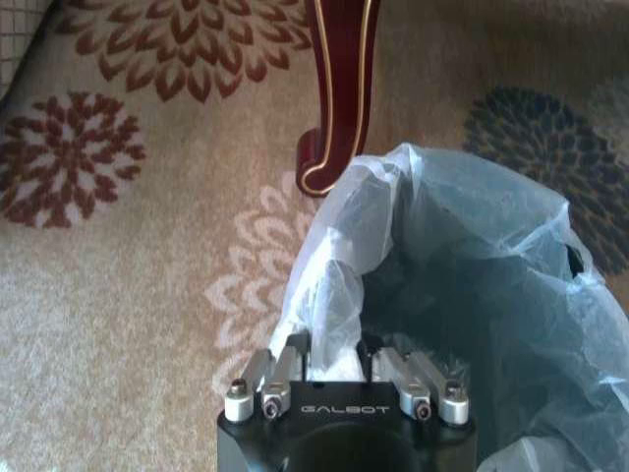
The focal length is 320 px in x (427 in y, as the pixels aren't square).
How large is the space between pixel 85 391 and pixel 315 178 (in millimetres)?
399

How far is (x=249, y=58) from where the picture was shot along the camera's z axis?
730mm

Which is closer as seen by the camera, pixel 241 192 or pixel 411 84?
pixel 241 192

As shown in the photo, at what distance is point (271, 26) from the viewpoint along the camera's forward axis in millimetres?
789

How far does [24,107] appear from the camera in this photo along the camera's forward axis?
1.960 feet

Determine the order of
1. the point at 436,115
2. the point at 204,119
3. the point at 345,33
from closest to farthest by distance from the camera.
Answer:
1. the point at 345,33
2. the point at 204,119
3. the point at 436,115

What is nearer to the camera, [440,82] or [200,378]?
[200,378]

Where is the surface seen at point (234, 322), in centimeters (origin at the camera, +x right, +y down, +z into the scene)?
(-12.5, 9.5, 47.4)

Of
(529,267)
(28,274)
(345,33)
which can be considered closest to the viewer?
(529,267)

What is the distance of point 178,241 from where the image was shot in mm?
509

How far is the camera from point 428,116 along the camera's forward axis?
2.266 feet

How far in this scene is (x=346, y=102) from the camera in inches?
18.29

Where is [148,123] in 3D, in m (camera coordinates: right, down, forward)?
(-0.324, -0.163, 0.607)

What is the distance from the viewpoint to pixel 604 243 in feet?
1.94

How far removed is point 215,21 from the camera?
75.7cm

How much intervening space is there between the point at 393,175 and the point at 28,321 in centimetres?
51.6

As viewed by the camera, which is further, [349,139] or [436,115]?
[436,115]

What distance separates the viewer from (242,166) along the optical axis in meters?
0.59

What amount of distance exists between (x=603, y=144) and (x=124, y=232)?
1.00 m

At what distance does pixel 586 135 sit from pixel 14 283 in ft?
3.66

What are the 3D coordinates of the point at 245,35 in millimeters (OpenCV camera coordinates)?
(-174, -358, 754)

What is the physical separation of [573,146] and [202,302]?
31.79 inches

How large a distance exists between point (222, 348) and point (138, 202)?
246mm
